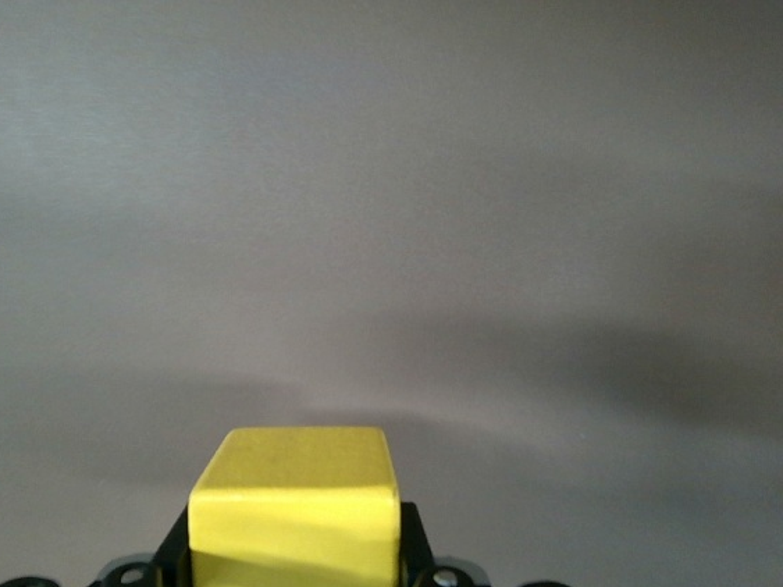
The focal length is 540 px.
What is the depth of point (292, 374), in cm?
22.8
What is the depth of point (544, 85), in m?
0.21
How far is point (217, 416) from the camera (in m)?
0.23
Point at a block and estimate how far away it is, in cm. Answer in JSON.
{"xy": [295, 536], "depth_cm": 12.8}
